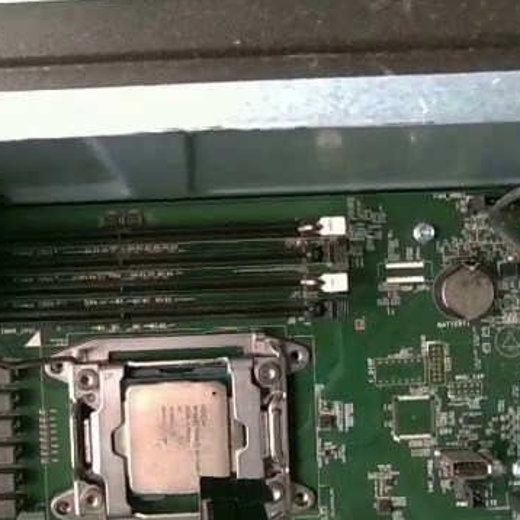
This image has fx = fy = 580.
- In a horizontally flipped, selfie-style version of this photo, is the cpu on the right or left?
- right
- Does the cpu fall inside the right half of the frame?
- no
